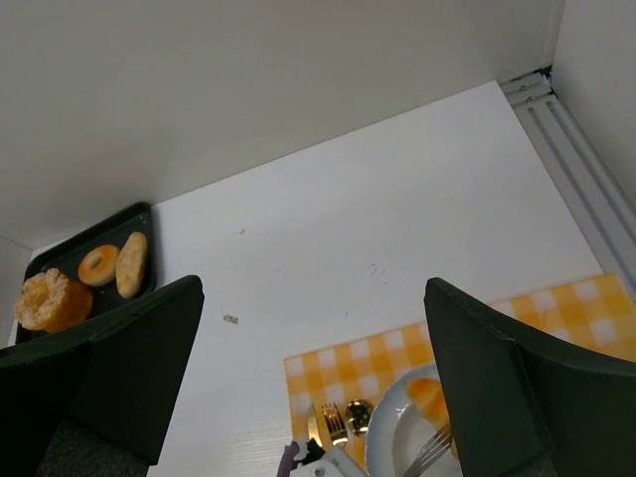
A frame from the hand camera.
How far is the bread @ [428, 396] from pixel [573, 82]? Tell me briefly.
Around 53.5 centimeters.

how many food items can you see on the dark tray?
There are three food items on the tray.

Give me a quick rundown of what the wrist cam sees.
A white tabletop against pale walls, with a dark tray of baked-looking food at the left. At the lower right there's a yellow and white checked cloth with a plate, some food and cutlery on it. Two dark gripper fingers come in from the bottom of the frame.

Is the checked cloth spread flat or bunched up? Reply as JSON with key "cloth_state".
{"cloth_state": "spread flat"}

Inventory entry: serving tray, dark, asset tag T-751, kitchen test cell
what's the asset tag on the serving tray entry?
Asset tag T-751

